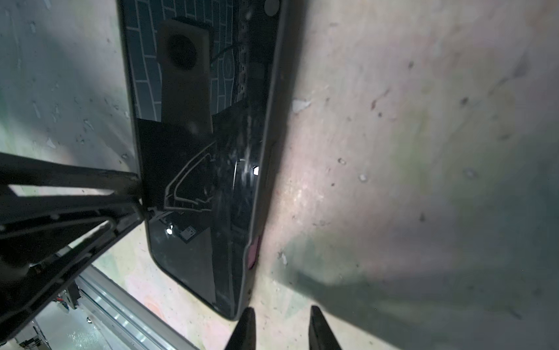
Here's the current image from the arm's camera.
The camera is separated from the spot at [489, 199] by 2.4 inches.
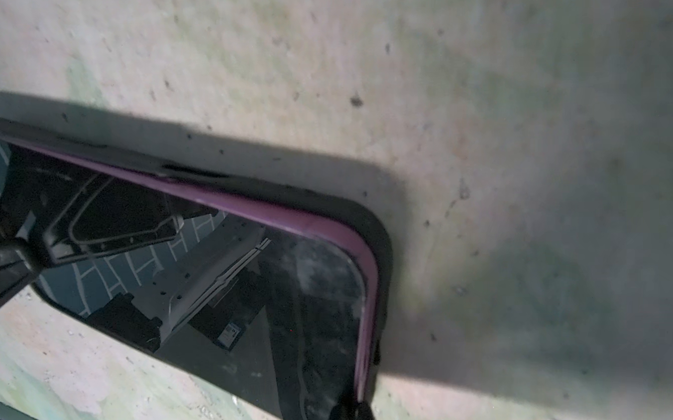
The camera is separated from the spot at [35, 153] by 4.2 inches.
